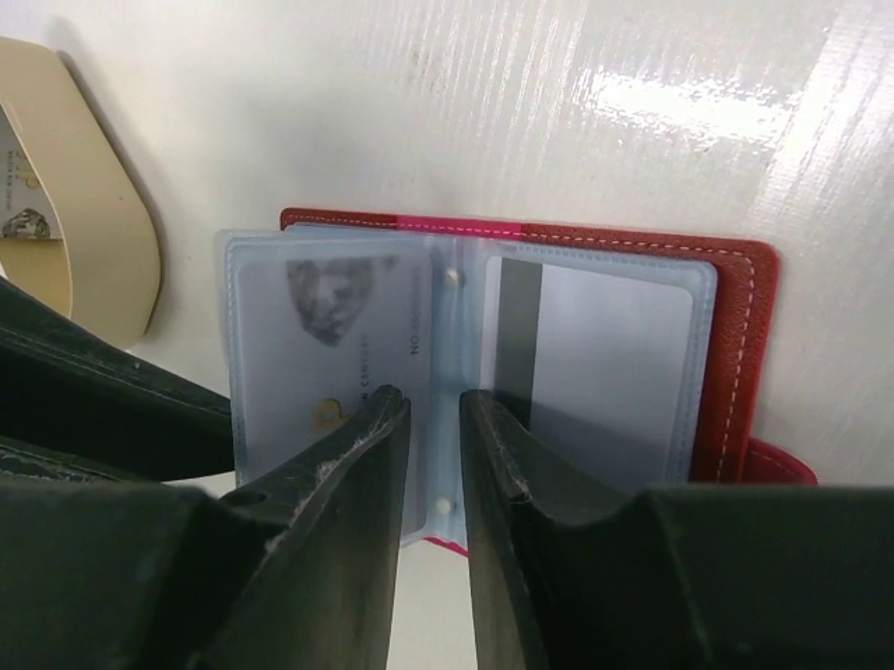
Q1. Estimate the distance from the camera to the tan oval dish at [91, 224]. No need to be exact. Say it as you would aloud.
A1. Twenty-five centimetres.

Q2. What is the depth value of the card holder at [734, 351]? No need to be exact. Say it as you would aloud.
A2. Eleven centimetres.

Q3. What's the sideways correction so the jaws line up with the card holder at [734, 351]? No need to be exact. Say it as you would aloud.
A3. Six centimetres right.

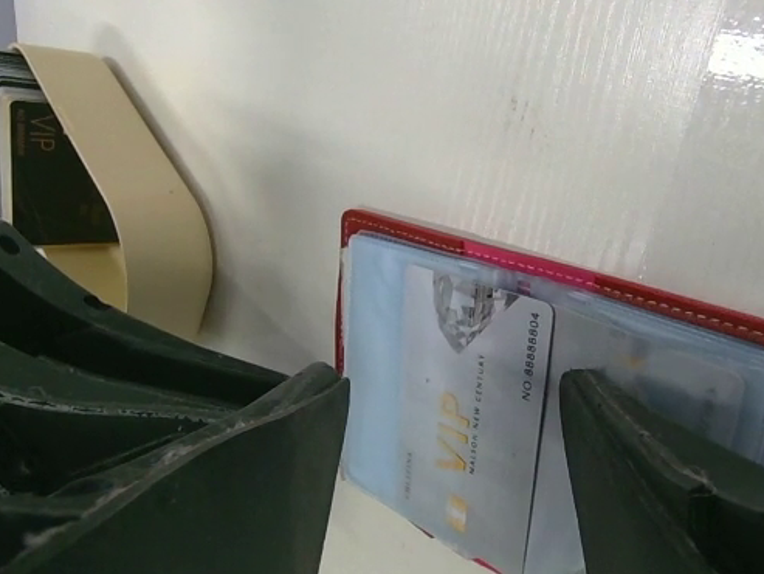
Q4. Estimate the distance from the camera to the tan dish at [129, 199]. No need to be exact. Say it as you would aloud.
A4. Twenty-six centimetres.

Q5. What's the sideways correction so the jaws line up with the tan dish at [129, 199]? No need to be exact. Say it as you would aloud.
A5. Fourteen centimetres left.

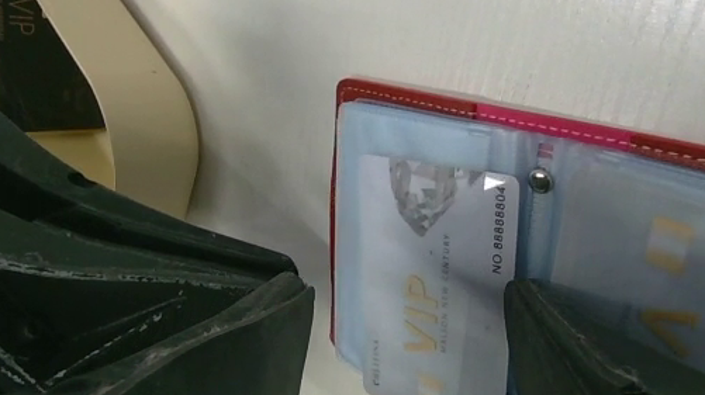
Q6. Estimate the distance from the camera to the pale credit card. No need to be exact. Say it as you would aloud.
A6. Sixteen centimetres.

